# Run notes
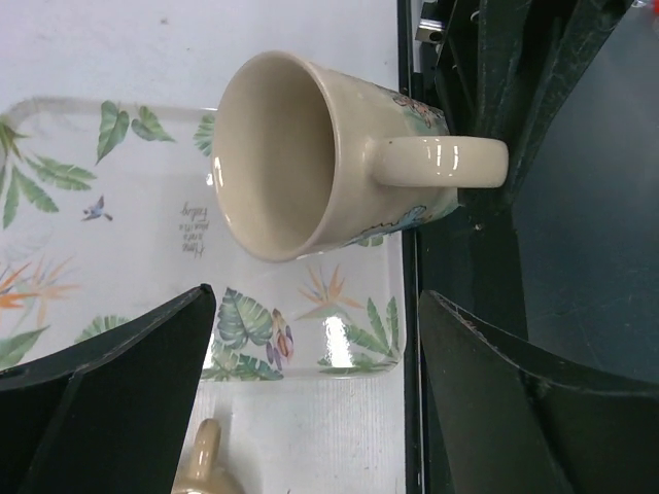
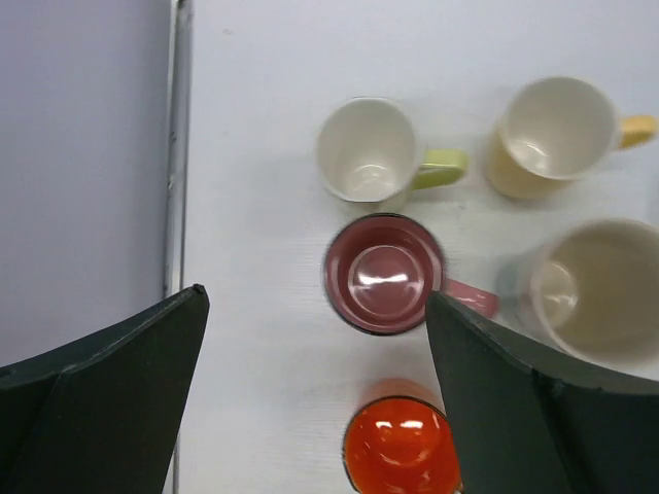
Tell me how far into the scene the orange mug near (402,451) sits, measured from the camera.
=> 0.346 metres
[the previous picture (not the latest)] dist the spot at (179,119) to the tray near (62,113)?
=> 0.129 metres
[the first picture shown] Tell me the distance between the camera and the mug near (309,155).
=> 0.209 metres
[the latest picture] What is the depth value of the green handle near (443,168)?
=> 0.303 metres
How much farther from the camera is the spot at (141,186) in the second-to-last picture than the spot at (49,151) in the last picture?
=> 0.136 metres
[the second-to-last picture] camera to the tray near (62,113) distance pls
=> 0.458 metres
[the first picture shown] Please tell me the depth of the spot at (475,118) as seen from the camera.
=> 0.168 metres
